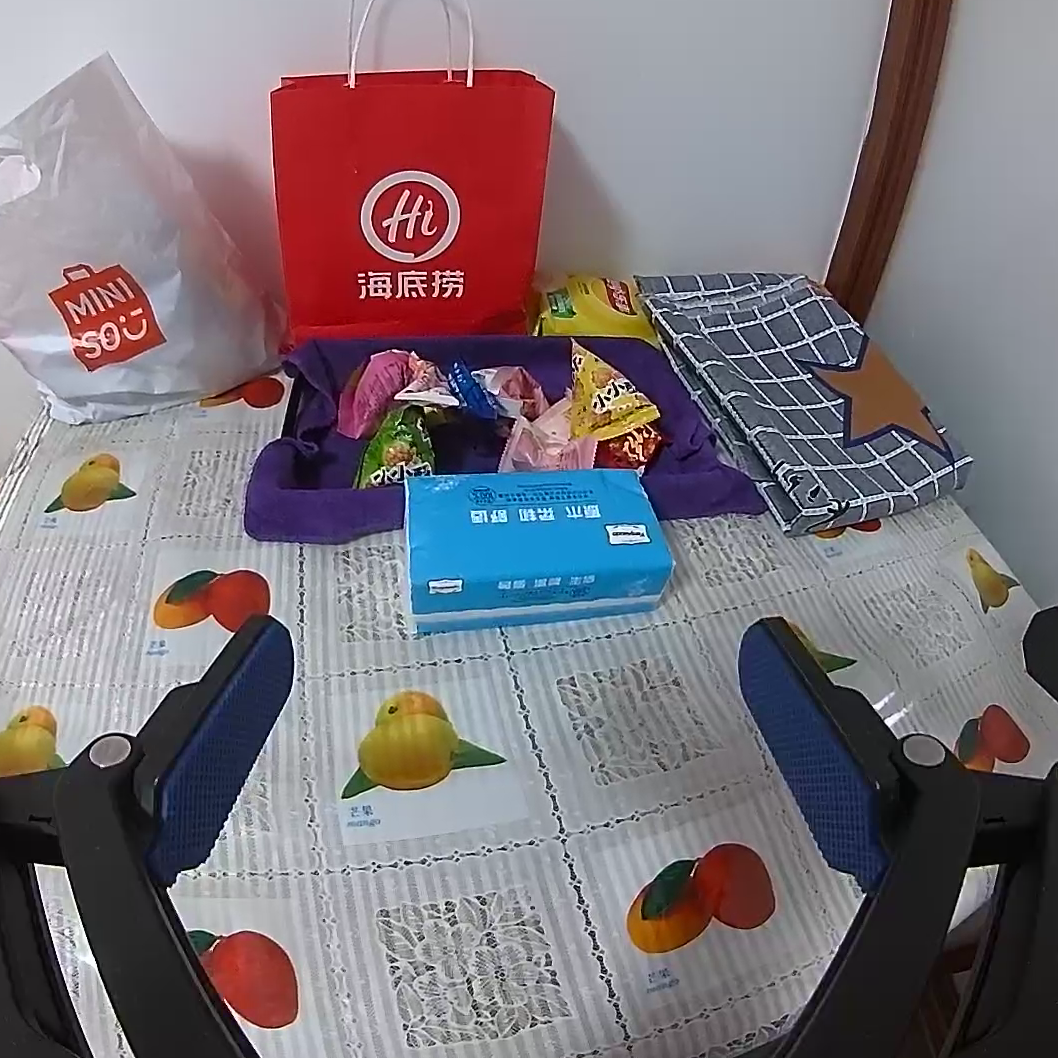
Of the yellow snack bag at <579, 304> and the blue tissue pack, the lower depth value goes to the blue tissue pack.
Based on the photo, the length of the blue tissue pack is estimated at 15.2 cm.
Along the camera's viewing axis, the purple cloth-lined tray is 43.5 cm out.
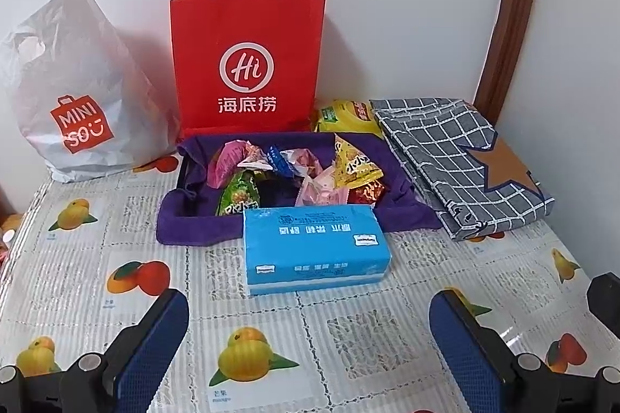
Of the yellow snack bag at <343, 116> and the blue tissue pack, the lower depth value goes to the blue tissue pack.
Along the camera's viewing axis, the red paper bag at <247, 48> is 45.9 cm out.
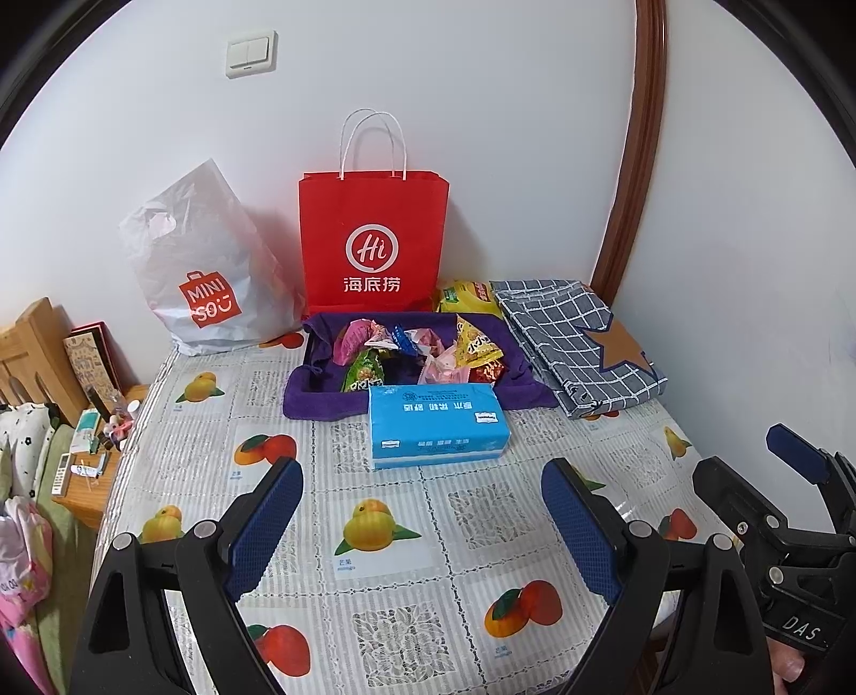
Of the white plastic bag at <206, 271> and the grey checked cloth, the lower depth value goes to the white plastic bag.
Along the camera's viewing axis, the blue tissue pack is 35.5 cm out.
